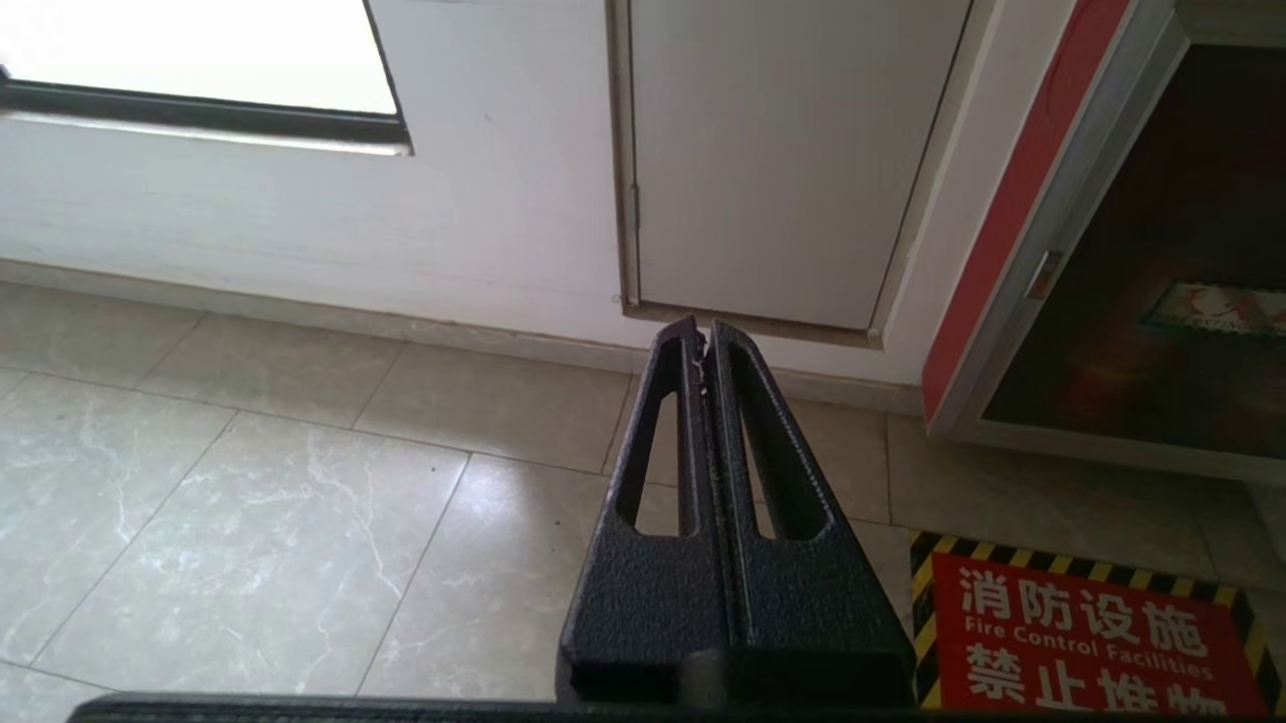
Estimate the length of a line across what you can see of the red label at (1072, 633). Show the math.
True span ≈ 52.1 cm
Endpoints: (937, 630), (1238, 637)
Apparent span = √((1238 - 937)² + (637 - 630)²) = 301 px
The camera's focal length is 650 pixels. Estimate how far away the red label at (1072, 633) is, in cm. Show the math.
Distance from the camera = focal length × true span / apparent span = 650 × 52.1 / 301 = 112.5 cm
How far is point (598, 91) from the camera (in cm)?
109.7
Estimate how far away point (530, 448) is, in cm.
142.0
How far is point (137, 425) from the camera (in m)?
1.476
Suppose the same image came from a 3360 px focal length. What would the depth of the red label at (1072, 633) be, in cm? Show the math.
Distance from the camera = focal length × true span / apparent span = 3360 × 52.1 / 301 = 581.6 cm
